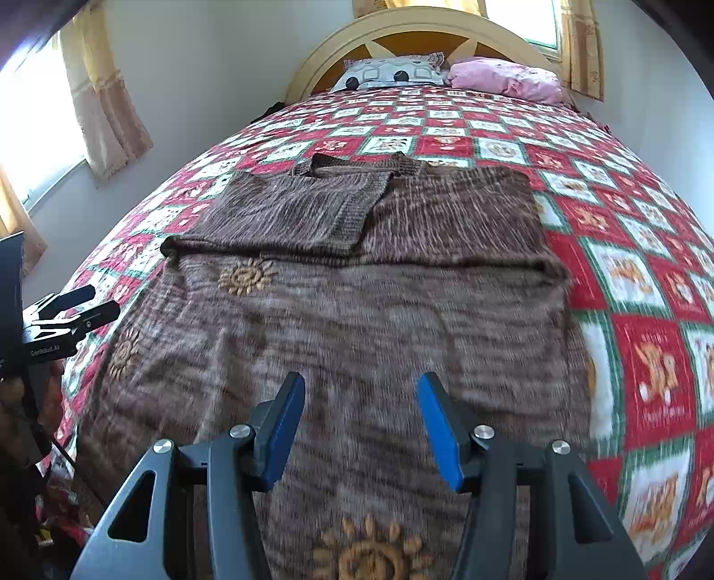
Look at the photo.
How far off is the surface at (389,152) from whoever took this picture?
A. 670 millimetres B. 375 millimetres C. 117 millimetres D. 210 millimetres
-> B
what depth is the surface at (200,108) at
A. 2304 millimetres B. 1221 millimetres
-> B
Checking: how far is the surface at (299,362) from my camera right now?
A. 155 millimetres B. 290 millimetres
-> A
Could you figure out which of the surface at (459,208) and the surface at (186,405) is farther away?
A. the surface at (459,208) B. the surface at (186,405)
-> A
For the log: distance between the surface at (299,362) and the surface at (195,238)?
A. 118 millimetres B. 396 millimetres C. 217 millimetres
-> C
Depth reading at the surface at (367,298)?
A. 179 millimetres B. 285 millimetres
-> A
